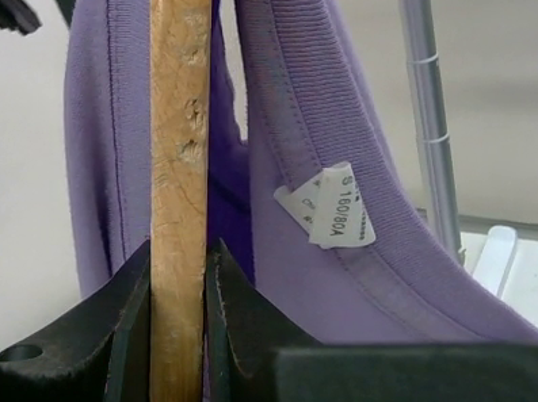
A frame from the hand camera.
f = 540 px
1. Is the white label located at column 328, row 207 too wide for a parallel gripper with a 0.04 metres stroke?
Nope
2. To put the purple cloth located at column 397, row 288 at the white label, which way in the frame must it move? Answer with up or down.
up
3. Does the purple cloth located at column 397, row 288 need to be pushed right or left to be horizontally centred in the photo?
left
